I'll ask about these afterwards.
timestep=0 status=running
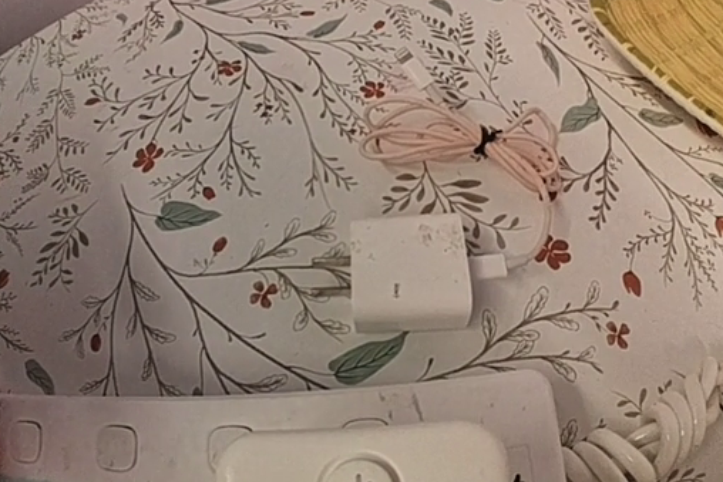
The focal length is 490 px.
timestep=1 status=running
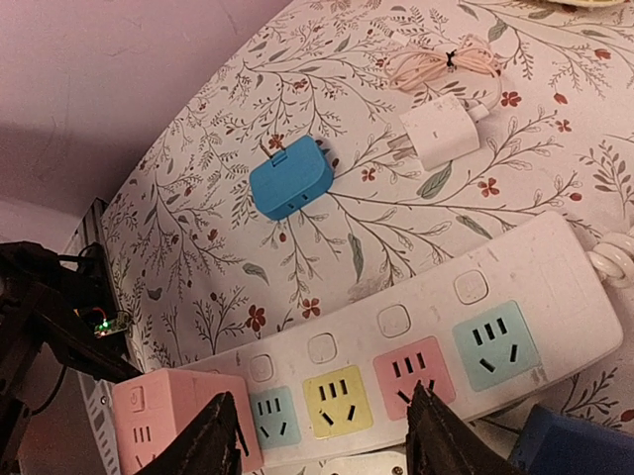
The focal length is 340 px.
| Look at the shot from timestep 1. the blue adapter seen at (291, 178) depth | 10 inches. |
